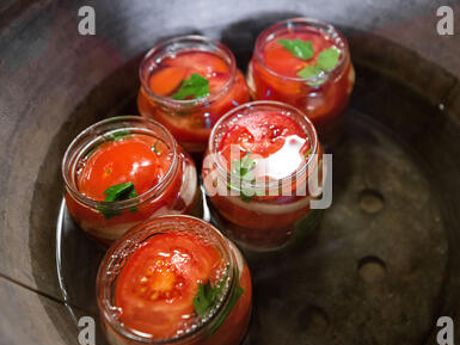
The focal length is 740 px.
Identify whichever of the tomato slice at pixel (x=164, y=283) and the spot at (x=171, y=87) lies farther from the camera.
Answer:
the spot at (x=171, y=87)
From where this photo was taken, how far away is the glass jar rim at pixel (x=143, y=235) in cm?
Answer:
44 cm
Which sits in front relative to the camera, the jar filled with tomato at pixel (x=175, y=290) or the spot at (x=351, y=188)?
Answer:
the jar filled with tomato at pixel (x=175, y=290)
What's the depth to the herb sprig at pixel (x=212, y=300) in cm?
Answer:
42 cm
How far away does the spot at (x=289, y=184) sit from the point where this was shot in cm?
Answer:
44 cm
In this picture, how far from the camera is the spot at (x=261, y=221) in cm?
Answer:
47 cm
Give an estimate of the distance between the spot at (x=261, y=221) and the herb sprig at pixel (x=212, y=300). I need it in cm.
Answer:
7 cm
